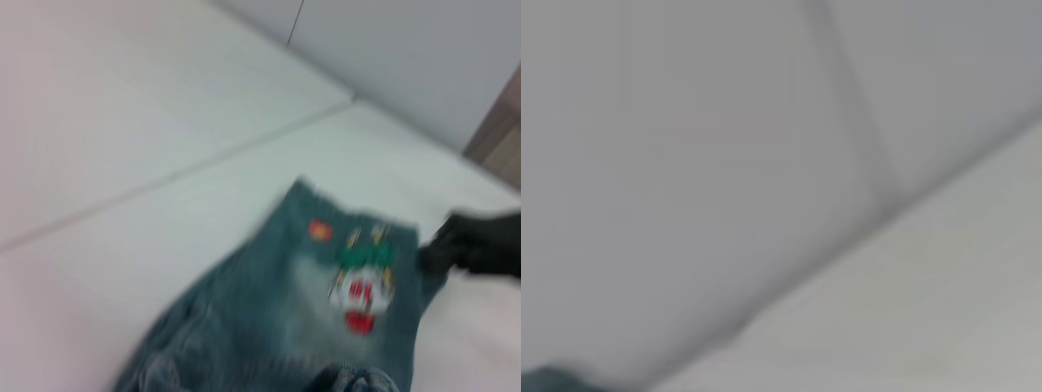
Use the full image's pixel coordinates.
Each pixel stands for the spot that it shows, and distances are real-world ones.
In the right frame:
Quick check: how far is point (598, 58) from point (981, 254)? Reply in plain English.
It comes to 30.3 cm.
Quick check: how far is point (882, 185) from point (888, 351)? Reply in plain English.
It comes to 26.3 cm.
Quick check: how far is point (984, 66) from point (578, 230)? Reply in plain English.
It comes to 38.7 cm.
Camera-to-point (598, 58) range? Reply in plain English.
About 80.8 cm from the camera.
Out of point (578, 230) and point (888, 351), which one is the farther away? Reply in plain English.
Point (578, 230) sits farther back.
